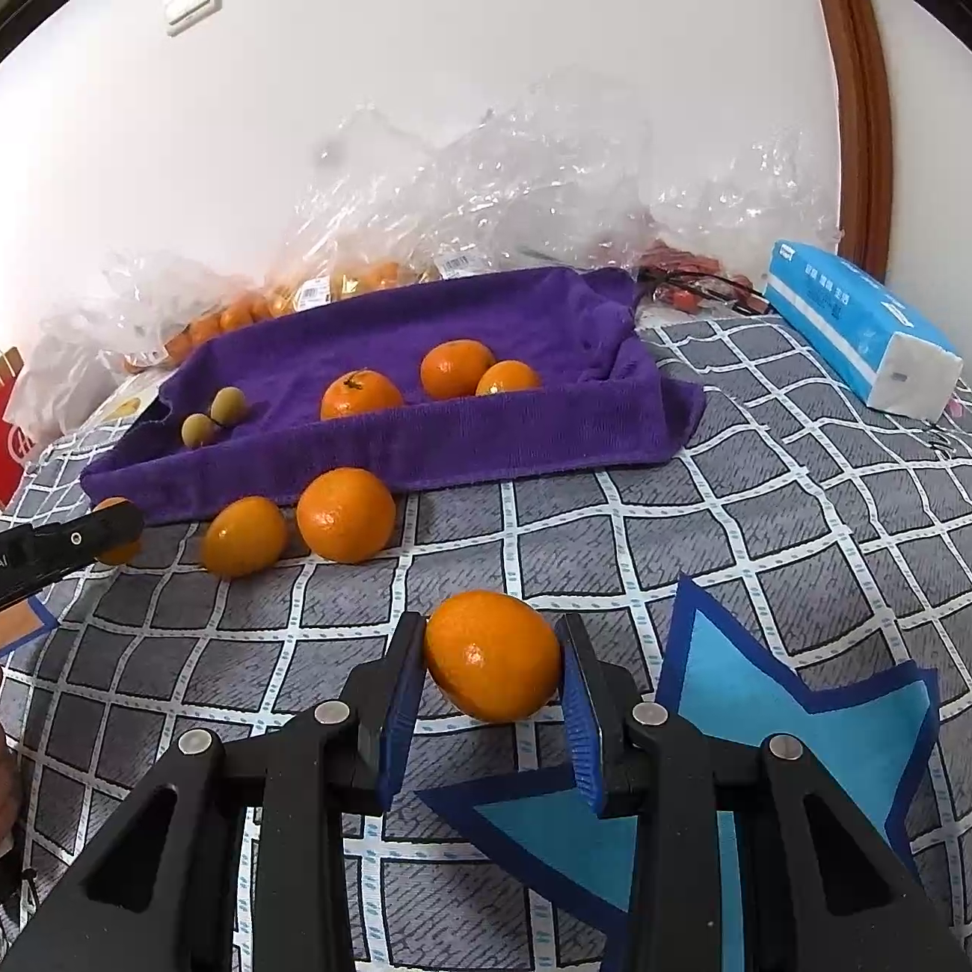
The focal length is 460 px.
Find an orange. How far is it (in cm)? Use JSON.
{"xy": [492, 653], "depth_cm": 9.8}
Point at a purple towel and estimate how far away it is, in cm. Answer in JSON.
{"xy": [604, 406], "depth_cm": 18.7}
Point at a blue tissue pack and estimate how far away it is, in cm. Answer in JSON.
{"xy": [854, 336], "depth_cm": 19.9}
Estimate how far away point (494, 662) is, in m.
0.10
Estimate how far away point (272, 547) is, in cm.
17.5
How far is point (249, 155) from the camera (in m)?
0.38
